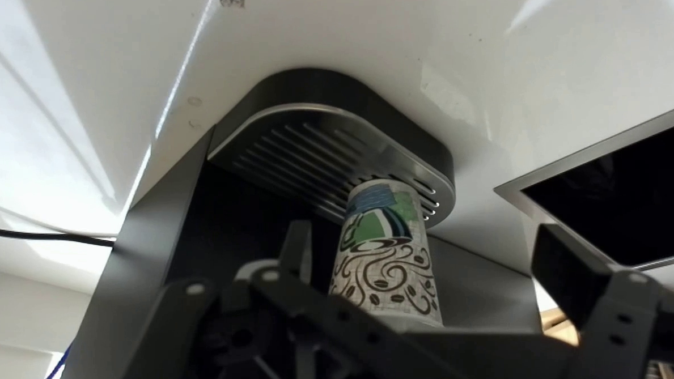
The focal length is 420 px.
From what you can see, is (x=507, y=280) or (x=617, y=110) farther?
(x=507, y=280)

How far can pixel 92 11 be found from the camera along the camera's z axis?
10.51 inches

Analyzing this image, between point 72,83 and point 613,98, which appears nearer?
point 613,98

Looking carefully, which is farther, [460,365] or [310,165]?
[310,165]

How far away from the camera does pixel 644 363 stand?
0.077 m

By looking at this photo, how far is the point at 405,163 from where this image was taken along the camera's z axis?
310mm

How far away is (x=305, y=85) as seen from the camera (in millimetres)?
279

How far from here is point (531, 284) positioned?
1.827 feet

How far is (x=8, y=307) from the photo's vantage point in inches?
26.28

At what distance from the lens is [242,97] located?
32.0 centimetres

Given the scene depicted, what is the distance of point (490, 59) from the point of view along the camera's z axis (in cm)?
27.4

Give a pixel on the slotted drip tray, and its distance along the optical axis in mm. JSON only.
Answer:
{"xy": [298, 152], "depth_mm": 307}

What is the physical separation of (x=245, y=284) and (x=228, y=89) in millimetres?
229

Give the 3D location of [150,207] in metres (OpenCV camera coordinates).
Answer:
(-0.179, 0.017, 0.402)

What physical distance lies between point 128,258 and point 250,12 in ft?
0.818

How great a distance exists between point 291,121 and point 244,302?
7.26 inches

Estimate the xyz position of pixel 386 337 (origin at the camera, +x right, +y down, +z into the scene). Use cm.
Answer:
(1.0, 3.0, 8.4)

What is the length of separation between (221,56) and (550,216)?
0.350 meters
